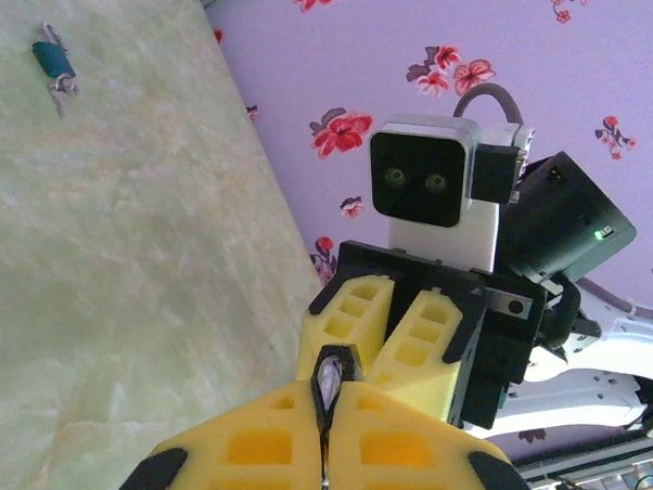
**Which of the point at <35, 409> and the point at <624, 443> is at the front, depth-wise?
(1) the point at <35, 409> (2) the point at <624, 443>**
(1) the point at <35, 409>

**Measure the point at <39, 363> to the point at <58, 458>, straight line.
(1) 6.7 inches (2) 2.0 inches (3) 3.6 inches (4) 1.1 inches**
(2) 2.0 inches

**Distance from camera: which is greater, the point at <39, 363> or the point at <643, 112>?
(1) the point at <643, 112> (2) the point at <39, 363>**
(1) the point at <643, 112>

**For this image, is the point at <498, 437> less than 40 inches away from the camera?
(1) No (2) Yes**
(2) Yes

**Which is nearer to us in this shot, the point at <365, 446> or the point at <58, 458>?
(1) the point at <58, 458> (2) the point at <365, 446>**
(2) the point at <365, 446>

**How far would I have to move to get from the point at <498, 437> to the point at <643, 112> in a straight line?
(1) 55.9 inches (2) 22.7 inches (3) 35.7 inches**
(2) 22.7 inches

